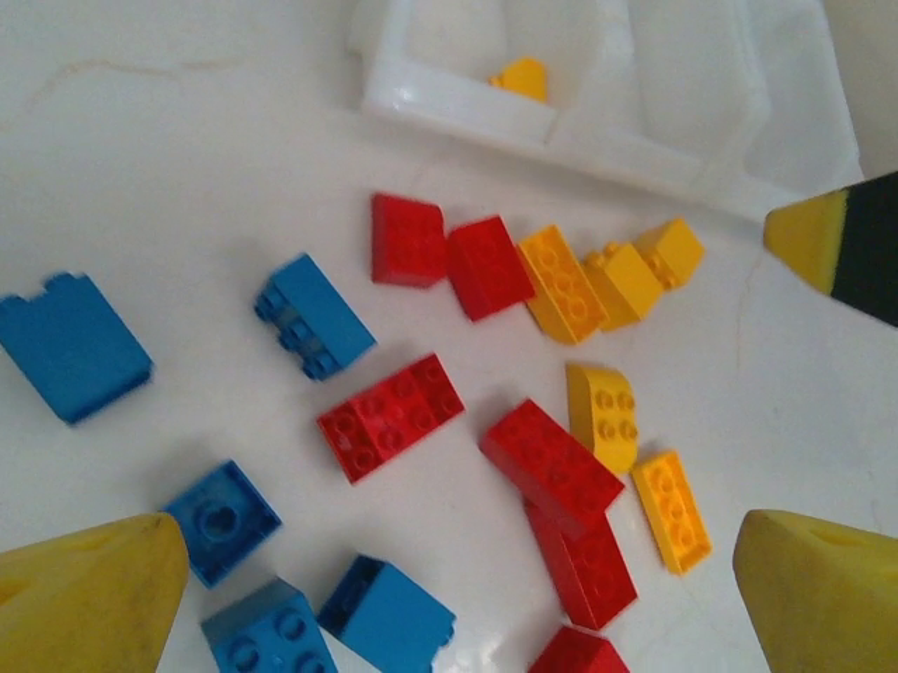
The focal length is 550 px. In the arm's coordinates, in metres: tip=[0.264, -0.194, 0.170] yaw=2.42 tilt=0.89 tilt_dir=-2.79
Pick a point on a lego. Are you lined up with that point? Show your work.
Lego: pixel (66, 340)
Going straight down, the gripper lands at: (278, 526)
Error right in the picture ≈ -0.075 m
Error up in the picture ≈ 0.058 m
Picture right, in the arm's axes = (cos(yaw), sin(yaw)) = (cos(2.42), sin(2.42)) = (-0.751, 0.661)
Picture up, in the arm's axes = (-sin(yaw), cos(yaw)) = (-0.661, -0.751)
Move = error right × picture right + error up × picture up = -0.075 × (-0.751, 0.661) + 0.058 × (-0.661, -0.751) = (0.018, -0.093) m
Target = tip + move = (0.264, -0.194) + (0.018, -0.093) = (0.282, -0.287) m
Distance to move = √(0.018² + (-0.093)²) = 0.095 m
Lined up (within 0.02 m)? 0.095 ≥ 0.02, so no
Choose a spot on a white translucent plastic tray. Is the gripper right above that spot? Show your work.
White translucent plastic tray: pixel (709, 101)
Going straight down, the gripper lands at: (278, 526)
Error right in the picture ≈ 0.245 m
Error up in the picture ≈ 0.259 m
Picture right, in the arm's axes = (cos(yaw), sin(yaw)) = (cos(2.42), sin(2.42)) = (-0.751, 0.661)
Picture up, in the arm's axes = (-sin(yaw), cos(yaw)) = (-0.661, -0.751)
Move = error right × picture right + error up × picture up = 0.245 × (-0.751, 0.661) + 0.259 × (-0.661, -0.751) = (-0.355, -0.033) m
Target = tip + move = (0.264, -0.194) + (-0.355, -0.033) = (-0.091, -0.227) m
Distance to move = √((-0.355)² + (-0.033)²) = 0.357 m
Lined up (within 0.02 m)? 0.357 ≥ 0.02, so no
